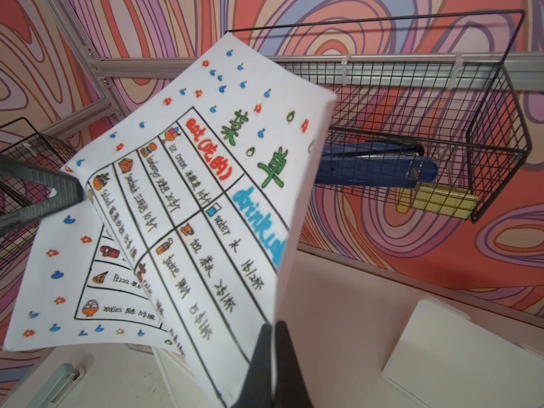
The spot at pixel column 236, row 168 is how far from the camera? 14.7 cm
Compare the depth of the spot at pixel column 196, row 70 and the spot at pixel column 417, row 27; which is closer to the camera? the spot at pixel column 196, row 70
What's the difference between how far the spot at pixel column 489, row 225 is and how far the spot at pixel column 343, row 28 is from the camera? 8.3 cm
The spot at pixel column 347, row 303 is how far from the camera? 55.7 cm
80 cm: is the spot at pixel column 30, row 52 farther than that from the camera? no
